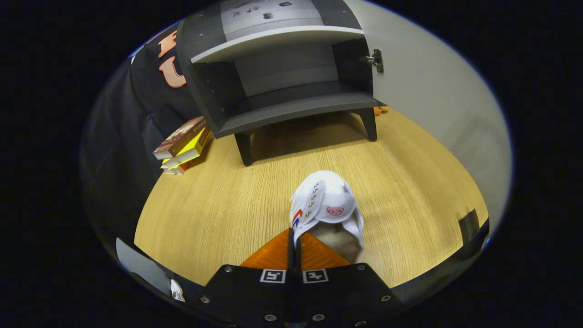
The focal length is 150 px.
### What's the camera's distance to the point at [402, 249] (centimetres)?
14.5 cm.

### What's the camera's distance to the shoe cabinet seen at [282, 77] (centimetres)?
41.4 cm.

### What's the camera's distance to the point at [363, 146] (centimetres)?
32.1 cm.

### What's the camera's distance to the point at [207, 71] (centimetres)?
20.5 cm.

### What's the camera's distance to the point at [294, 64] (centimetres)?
37.4 cm.

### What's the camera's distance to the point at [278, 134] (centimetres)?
43.5 cm.

